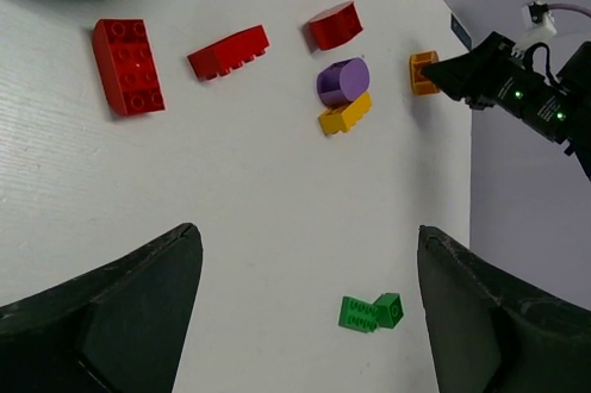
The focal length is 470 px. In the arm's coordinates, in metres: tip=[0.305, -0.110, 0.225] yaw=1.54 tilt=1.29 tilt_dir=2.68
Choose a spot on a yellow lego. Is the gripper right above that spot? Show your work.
Yellow lego: pixel (342, 118)
Where the gripper would land: (17, 247)
Gap right in the image ≈ 0.278 m
Gap up in the image ≈ 0.143 m
Image right, in the arm's axes = (cos(yaw), sin(yaw)) = (cos(1.54), sin(1.54)) = (0.031, 1.000)
Image up, in the arm's axes = (-sin(yaw), cos(yaw)) = (-1.000, 0.031)
Move = gap right × image right + gap up × image up = 0.278 × (0.031, 1.000) + 0.143 × (-1.000, 0.031) = (-0.134, 0.282) m
Target = tip + move = (0.305, -0.110) + (-0.134, 0.282) = (0.171, 0.172) m
Length of the move = √((-0.134)² + 0.282²) = 0.312 m
Lined up (within 0.02 m)? 0.312 ≥ 0.02, so no
